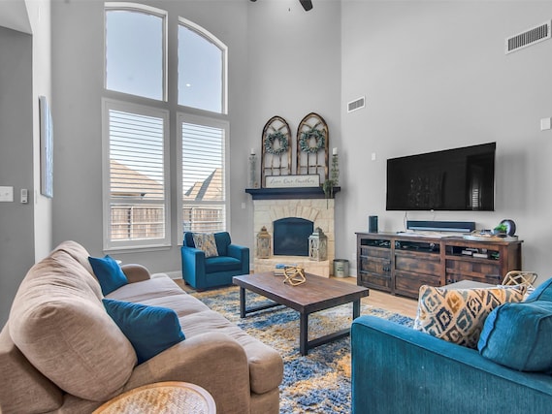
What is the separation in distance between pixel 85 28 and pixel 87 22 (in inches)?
3.7

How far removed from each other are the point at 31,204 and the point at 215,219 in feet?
10.5

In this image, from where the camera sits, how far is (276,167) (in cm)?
563

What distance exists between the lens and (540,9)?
3175 millimetres

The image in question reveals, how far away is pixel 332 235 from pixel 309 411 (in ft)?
12.2

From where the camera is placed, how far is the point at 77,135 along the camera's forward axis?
14.0 ft

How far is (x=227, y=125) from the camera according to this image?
18.4ft

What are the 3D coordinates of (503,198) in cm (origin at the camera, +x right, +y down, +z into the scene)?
(255, -10, 345)

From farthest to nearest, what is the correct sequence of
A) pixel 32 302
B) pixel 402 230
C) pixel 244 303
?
pixel 402 230
pixel 244 303
pixel 32 302

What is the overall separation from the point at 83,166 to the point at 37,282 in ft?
11.3

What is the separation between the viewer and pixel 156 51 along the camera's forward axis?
5.00 m

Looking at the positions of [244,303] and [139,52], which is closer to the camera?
[244,303]

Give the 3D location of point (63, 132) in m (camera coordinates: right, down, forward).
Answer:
(-2.83, -1.00, 4.16)

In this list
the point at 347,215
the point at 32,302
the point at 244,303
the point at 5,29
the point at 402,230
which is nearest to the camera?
the point at 32,302

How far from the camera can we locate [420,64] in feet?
14.0

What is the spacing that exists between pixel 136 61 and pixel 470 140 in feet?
16.0

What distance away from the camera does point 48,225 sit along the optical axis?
3547mm

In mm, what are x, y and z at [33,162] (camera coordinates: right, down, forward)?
(-1869, -344, 2405)

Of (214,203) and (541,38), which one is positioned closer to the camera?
(541,38)

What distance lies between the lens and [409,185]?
4.19 metres

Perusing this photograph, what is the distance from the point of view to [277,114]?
5680 millimetres

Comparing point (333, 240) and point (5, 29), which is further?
point (333, 240)

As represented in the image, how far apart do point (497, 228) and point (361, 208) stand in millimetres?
1960
